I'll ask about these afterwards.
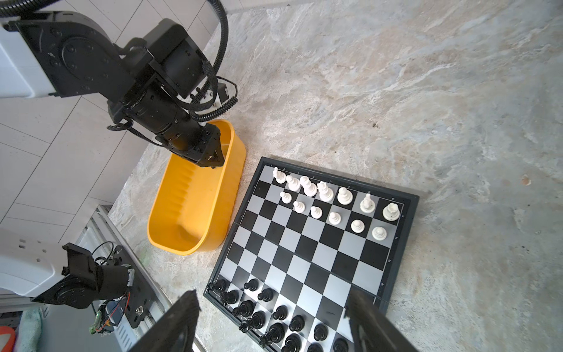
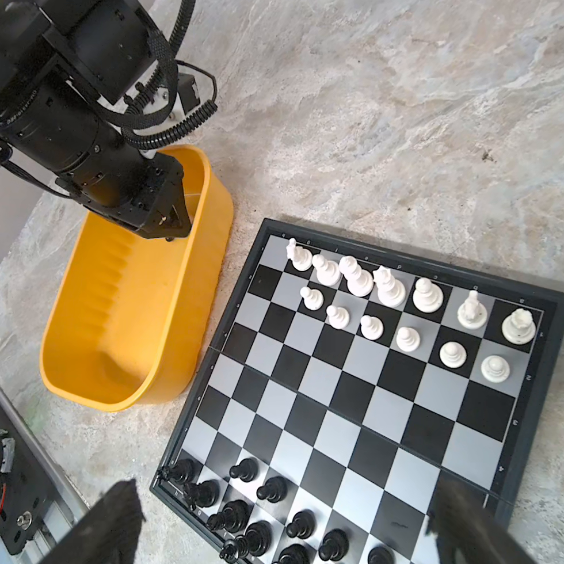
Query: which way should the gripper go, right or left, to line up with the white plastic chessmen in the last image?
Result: Right
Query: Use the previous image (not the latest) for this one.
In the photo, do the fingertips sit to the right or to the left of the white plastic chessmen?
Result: Left
